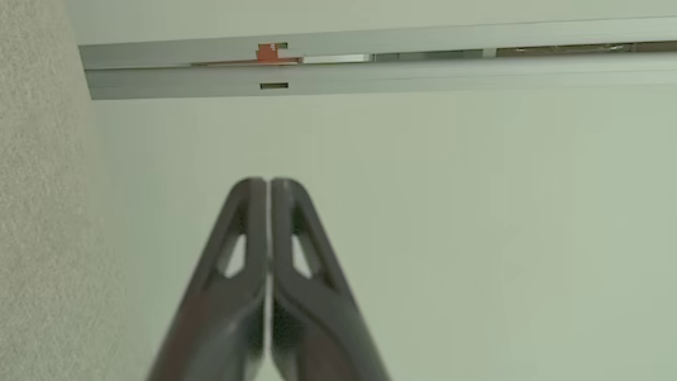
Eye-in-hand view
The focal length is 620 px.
For the log: distance between the spot at (x=491, y=39) and the spot at (x=110, y=376)?
A) 117 mm
B) 549 mm
C) 253 mm
B
Which one is closer to the lens, the spot at (x=110, y=376) or the spot at (x=491, y=39), in this image?
A) the spot at (x=491, y=39)
B) the spot at (x=110, y=376)
B
Of the spot at (x=254, y=141) and the spot at (x=38, y=144), which sits deeper in the scene?
A) the spot at (x=38, y=144)
B) the spot at (x=254, y=141)
B
What distance separates the spot at (x=608, y=305) from the camera?
A) 989 mm
B) 402 mm
C) 631 mm
D) 257 mm
A
What's the depth of the spot at (x=409, y=194) in this frame?
A) 1307 mm
B) 853 mm
C) 556 mm
D) 363 mm
B
Depth to the spot at (x=519, y=244), please.
A) 218 mm
B) 445 mm
C) 912 mm
C
